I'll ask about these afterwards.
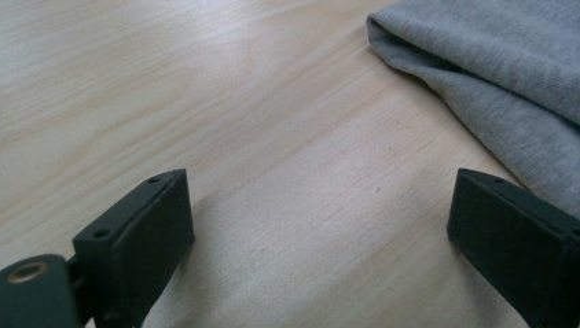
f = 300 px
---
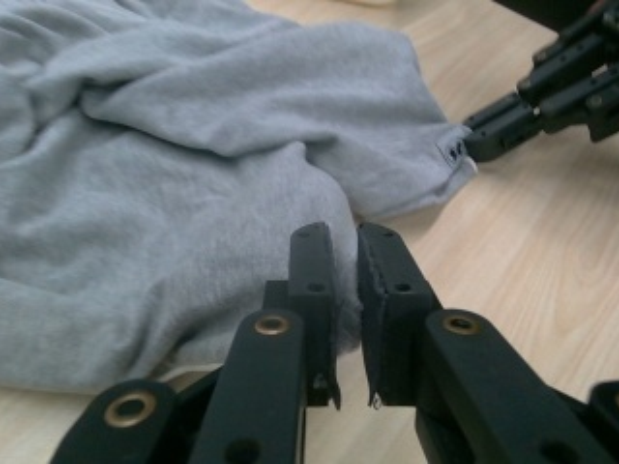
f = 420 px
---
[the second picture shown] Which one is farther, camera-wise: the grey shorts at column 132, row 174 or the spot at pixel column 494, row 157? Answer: The spot at pixel column 494, row 157 sits farther back.
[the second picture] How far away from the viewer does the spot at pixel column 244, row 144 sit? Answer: Roughly 0.211 metres from the viewpoint.
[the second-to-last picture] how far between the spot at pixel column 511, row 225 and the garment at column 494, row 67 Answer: 0.067 metres or so.
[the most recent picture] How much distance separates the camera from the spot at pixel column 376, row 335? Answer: It's roughly 0.083 metres from the lens.
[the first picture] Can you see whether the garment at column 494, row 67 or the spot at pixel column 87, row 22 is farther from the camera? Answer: Looks like the spot at pixel column 87, row 22.
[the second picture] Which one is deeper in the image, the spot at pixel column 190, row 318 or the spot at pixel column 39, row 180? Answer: The farther one is the spot at pixel column 39, row 180.
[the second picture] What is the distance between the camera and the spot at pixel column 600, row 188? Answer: Close to 0.287 metres.
